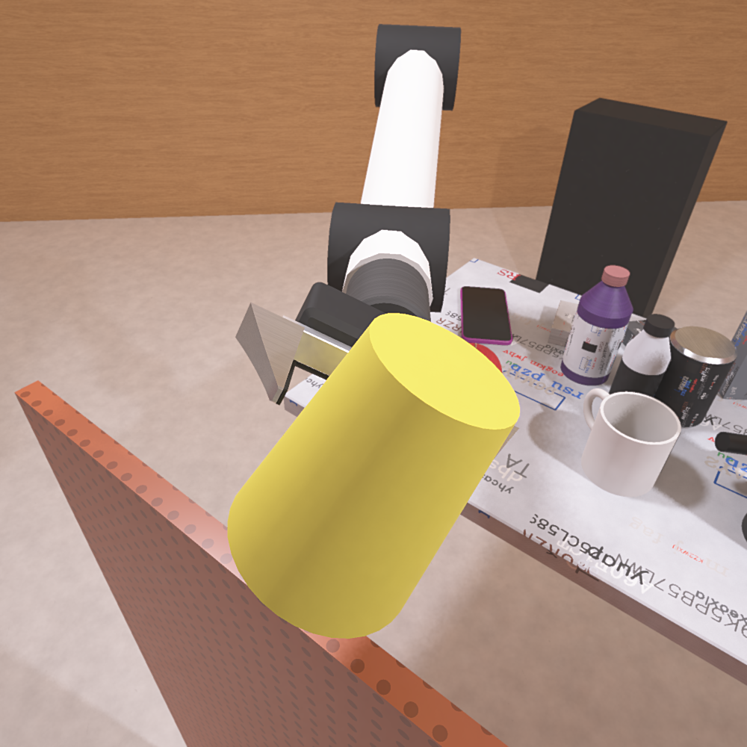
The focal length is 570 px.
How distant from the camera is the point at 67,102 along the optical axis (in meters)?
2.80

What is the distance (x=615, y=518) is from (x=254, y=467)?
1.36m

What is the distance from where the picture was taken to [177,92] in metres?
2.83

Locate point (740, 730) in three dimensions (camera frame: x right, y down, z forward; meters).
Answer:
(0.802, 0.779, 1.254)

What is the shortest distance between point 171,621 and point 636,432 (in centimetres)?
53.9

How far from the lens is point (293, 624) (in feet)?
0.74

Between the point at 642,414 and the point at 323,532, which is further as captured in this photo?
the point at 642,414

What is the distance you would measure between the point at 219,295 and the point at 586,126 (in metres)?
1.65

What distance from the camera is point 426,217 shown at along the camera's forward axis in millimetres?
408

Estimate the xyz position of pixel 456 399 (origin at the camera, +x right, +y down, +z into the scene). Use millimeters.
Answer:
(28, 9, 196)

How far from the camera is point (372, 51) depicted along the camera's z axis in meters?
2.83

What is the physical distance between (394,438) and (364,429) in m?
0.01

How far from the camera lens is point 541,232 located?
318.5cm

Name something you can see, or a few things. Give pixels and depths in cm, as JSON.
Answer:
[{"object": "phone", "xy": [485, 316], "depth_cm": 89.9}, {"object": "cup", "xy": [370, 478], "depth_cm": 19.7}]

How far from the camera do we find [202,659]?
52.8 centimetres

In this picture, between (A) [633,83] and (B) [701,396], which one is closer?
(B) [701,396]

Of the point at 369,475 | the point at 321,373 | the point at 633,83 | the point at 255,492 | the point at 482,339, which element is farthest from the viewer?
the point at 633,83

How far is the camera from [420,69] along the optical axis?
0.55 m
